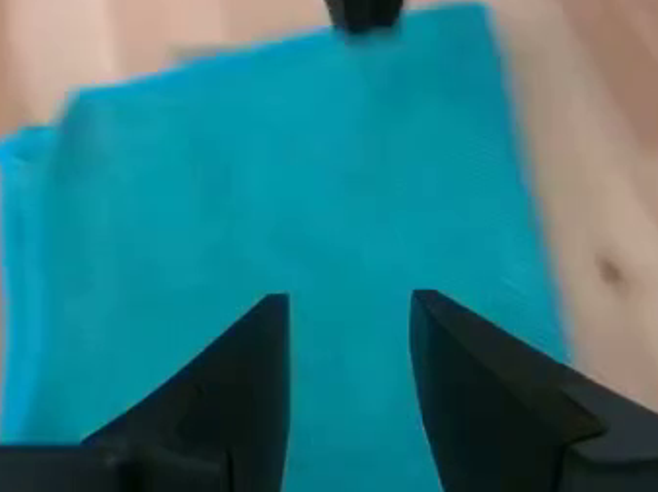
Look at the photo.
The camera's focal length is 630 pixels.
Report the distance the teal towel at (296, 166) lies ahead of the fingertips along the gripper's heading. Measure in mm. 82
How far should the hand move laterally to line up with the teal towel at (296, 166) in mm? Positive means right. -8
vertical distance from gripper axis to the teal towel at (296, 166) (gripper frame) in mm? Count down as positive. -4
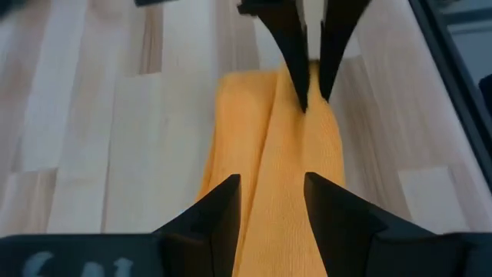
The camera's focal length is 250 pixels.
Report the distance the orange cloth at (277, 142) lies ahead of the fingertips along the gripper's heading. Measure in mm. 75
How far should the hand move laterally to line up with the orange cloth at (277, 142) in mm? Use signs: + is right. 11
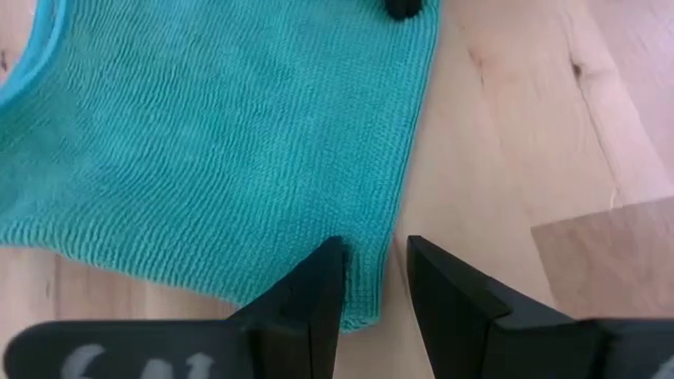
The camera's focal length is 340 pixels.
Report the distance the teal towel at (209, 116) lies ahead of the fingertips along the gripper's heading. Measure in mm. 35
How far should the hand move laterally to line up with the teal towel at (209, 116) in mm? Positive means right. -60
